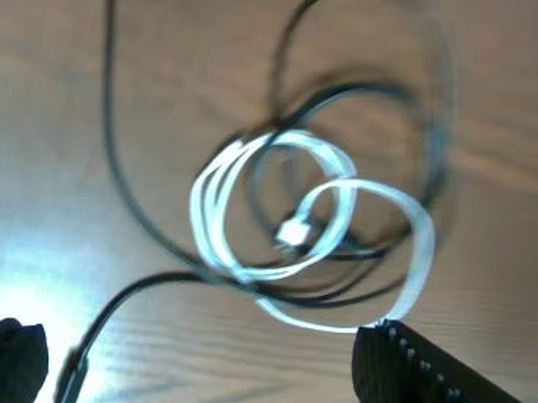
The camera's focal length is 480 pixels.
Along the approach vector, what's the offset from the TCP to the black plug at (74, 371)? roughly 15 centimeters
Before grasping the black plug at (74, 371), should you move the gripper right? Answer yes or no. no
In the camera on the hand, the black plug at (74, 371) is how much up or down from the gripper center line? down 17 centimeters
